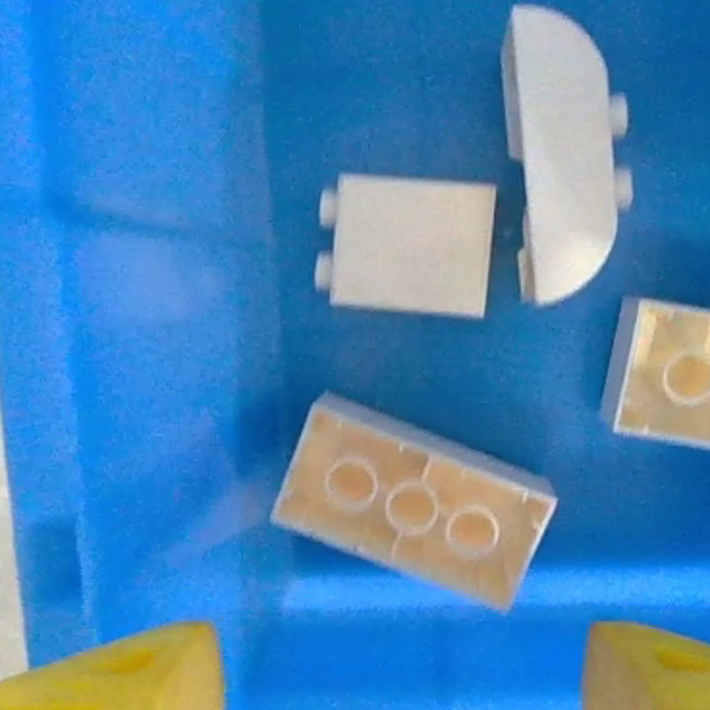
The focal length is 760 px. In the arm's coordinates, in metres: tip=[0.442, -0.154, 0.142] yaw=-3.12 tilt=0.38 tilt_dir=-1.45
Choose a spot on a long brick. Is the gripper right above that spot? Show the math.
Long brick: at (411, 523)
Where the gripper would land: (412, 490)
Error right in the picture ≈ 0.000 m
Error up in the picture ≈ -0.008 m
Picture right, in the arm's axes = (cos(yaw), sin(yaw)) = (cos(-3.12), sin(-3.12)) = (-1.000, -0.022)
Picture up, in the arm's axes = (-sin(yaw), cos(yaw)) = (0.022, -1.000)
Move = error right × picture right + error up × picture up = 0.000 × (-1.000, -0.022) + (-0.008) × (0.022, -1.000) = (0.000, 0.008) m
New position = tip + move = (0.442, -0.154) + (0.000, 0.008) = (0.442, -0.146) m
Distance to move = √(0.000² + 0.008²) = 0.008 m
Lined up (within 0.02 m)? 0.008 < 0.02, so yes
